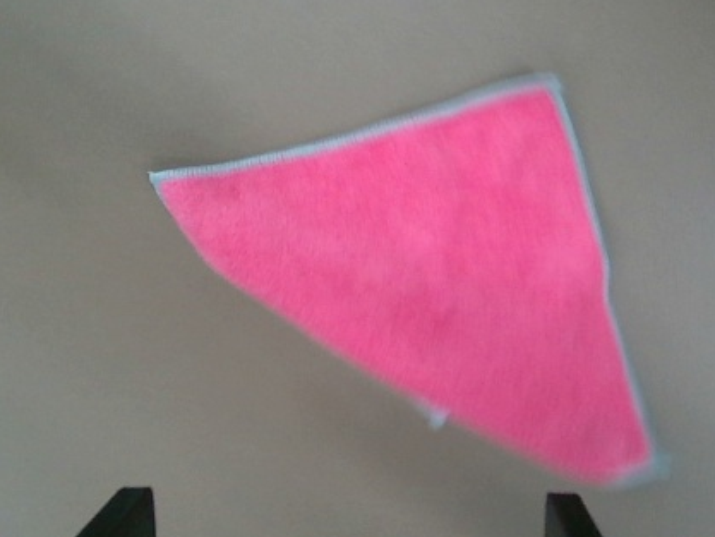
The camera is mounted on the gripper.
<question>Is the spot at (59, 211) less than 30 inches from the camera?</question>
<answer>yes</answer>
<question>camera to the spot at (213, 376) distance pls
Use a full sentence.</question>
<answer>The z-distance from the camera to the spot at (213, 376) is 15.7 inches.</answer>
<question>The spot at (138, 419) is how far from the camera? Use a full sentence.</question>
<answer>The spot at (138, 419) is at a depth of 16.2 inches.</answer>
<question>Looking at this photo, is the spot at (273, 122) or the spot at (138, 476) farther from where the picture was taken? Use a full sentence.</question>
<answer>For the spot at (273, 122) versus the spot at (138, 476), the deeper object is the spot at (138, 476).</answer>
